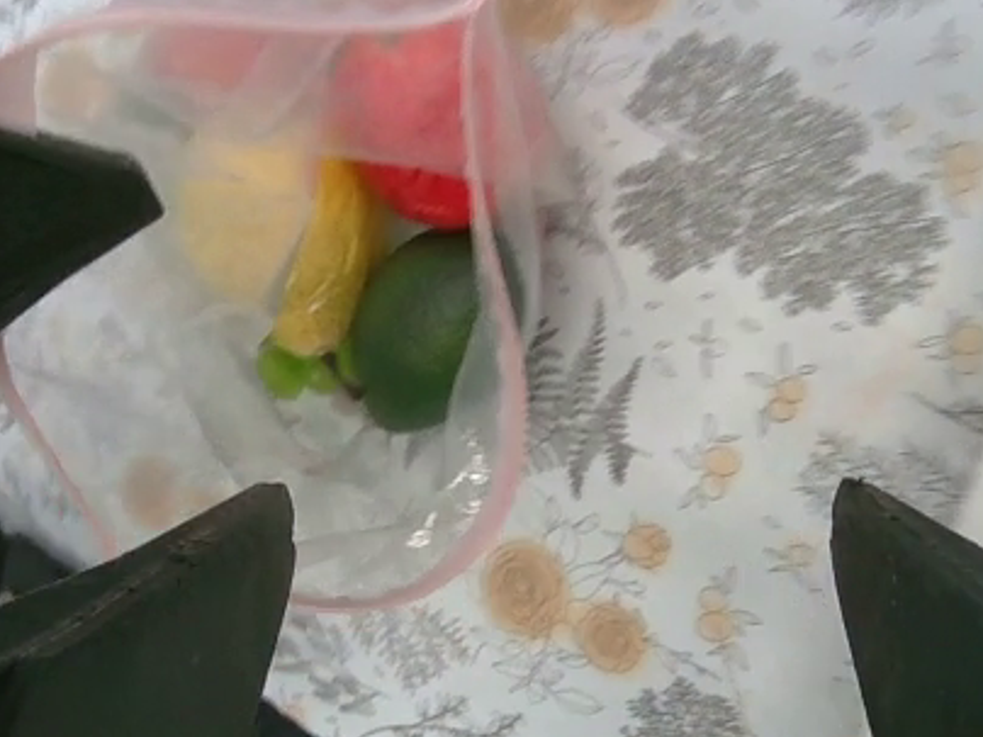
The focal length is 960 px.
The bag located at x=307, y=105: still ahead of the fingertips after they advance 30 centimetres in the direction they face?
no
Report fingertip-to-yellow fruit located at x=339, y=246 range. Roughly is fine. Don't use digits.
twenty centimetres
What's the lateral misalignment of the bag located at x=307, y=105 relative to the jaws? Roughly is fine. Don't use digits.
left: nine centimetres
